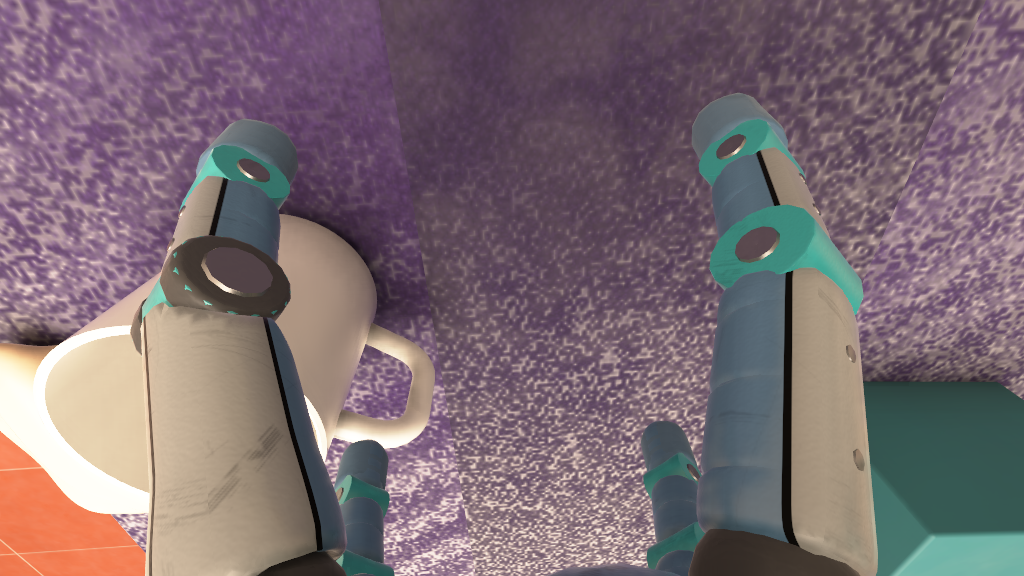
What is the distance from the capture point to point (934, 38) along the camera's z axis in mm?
181

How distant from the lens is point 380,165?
0.199m

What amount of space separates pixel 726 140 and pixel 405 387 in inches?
9.18

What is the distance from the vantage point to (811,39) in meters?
0.179

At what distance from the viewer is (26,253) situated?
0.700ft

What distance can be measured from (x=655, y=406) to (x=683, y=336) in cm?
5.8

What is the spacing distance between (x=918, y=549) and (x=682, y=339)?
5.42 inches

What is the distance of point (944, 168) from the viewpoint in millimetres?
212

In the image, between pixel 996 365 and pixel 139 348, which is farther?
pixel 996 365

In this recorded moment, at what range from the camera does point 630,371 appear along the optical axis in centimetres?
27.0

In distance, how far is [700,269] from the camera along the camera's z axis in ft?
0.769

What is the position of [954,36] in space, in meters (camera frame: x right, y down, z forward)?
(0.183, -0.104, 0.181)

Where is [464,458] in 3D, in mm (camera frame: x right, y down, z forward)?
(-33, 119, 306)

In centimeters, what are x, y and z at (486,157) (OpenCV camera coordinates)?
(-1.2, -5.9, 19.8)

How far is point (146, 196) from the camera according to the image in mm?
202

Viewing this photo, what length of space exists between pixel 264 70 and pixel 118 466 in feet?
0.530

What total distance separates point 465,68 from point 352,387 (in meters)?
0.192

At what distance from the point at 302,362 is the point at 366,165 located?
9.6 centimetres

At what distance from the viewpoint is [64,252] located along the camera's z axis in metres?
0.214

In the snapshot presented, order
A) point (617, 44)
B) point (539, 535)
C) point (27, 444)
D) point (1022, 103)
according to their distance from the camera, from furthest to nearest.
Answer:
1. point (539, 535)
2. point (27, 444)
3. point (1022, 103)
4. point (617, 44)

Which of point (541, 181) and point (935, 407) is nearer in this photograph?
point (541, 181)

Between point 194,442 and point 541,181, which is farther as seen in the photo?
point 541,181

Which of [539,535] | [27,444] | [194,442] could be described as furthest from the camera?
[539,535]
